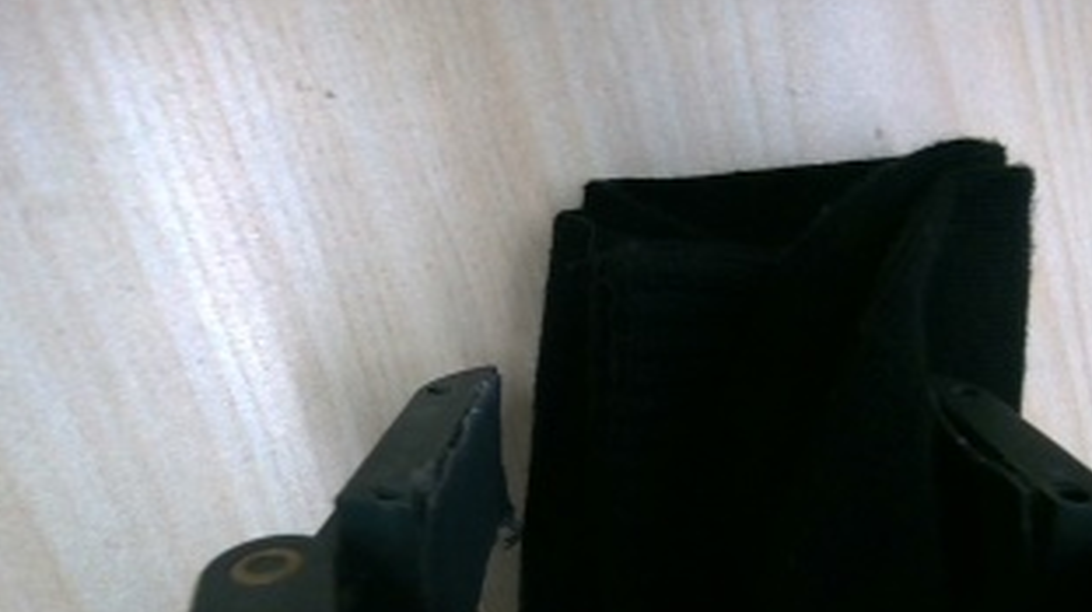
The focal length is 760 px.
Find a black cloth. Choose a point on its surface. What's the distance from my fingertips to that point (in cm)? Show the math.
Where the fingertips would meet: pixel (685, 421), depth ≈ 11.2 cm
Black cloth: pixel (768, 299), depth ≈ 8.7 cm
Ahead = object depth - fingertip depth = 8.7 - 11.2 = -2.5 cm
Right of the fingertips ≈ 0.8 cm
Down from the fingertips ≈ -1.5 cm
Straight-line distance = sqrt(ahead^2 + right^2 + down^2) = sqrt((-2.5)^2 + 0.8^2 + (-1.5)^2) = 3.0 cm
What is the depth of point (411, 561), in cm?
6.7
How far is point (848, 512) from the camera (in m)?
0.083
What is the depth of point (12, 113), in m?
0.094
